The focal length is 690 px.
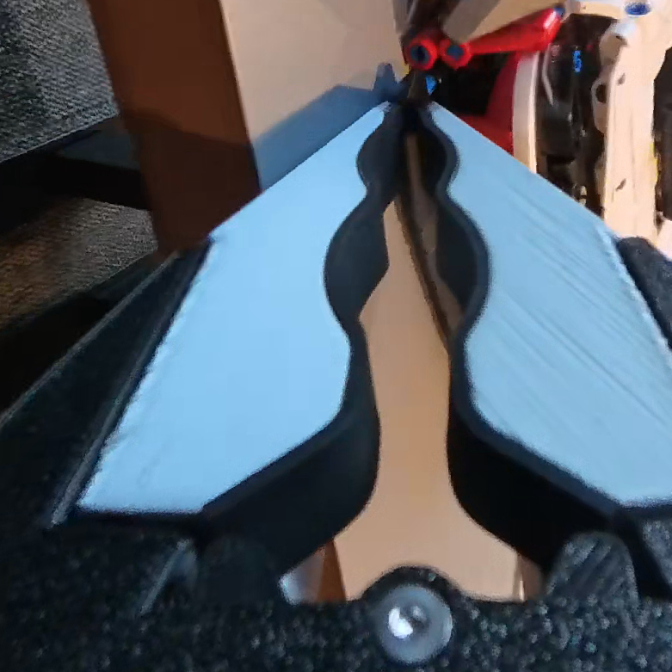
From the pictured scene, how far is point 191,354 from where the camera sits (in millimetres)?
84

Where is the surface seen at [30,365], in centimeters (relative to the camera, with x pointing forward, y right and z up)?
(85.0, -33.2, -1.6)

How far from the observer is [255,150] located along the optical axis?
117 millimetres

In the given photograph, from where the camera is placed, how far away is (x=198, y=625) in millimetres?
59

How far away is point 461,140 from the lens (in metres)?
0.113

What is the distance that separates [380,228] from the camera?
10.8 cm

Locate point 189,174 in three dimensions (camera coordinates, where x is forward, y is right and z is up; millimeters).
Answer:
(128, -26, 31)

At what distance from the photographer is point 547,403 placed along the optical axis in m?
0.075

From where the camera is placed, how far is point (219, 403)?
7.9 centimetres

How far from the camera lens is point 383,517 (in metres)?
0.192

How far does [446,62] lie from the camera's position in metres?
0.144
